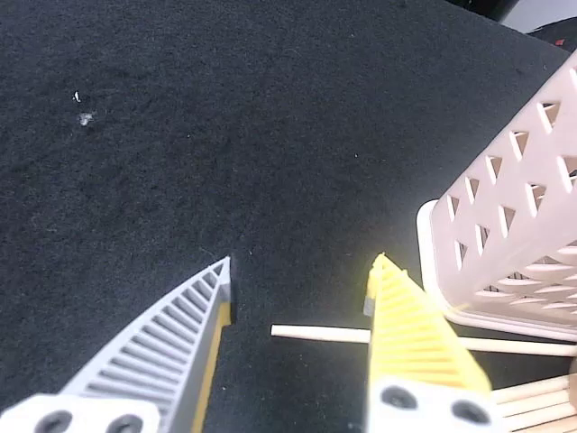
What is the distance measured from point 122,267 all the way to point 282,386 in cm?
9.0

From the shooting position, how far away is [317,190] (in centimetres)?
23.4

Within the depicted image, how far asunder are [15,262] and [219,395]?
0.107m

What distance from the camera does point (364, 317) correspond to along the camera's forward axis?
19.8 cm

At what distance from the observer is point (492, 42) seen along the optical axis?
1.164 ft

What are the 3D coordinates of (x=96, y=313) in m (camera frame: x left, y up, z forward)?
(0.078, -0.044, 0.177)

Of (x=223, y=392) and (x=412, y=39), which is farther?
(x=412, y=39)

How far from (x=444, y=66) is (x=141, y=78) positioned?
0.227 meters

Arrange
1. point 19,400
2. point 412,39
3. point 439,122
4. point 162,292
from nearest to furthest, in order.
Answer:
point 19,400, point 162,292, point 439,122, point 412,39

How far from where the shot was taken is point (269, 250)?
0.208 metres

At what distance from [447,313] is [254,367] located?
0.327 ft

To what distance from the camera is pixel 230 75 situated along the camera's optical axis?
0.271 m

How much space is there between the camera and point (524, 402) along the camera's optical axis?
188 millimetres

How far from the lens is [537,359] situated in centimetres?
20.3

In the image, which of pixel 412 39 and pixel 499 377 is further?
pixel 412 39

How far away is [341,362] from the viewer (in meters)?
0.185

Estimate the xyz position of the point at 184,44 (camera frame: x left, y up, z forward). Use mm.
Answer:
(64, 112, 278)

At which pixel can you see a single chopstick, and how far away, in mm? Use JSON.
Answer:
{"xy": [325, 333], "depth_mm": 190}
